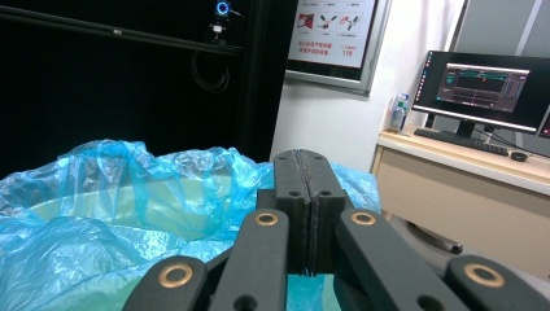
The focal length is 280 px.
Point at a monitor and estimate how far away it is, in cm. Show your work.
Location: (484, 88)
Edges: (479, 122), (483, 54)
Span in pixels = sqrt((483 - 479)**2 + (122 - 54)**2) = 68 px
Actual span ~ 35.0 cm
Depth = focal length * actual span / span in pixels = 280 * 35.0 / 68 = 144.1 cm
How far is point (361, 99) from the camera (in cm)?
150.4
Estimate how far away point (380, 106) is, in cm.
144.5
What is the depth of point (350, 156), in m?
1.599
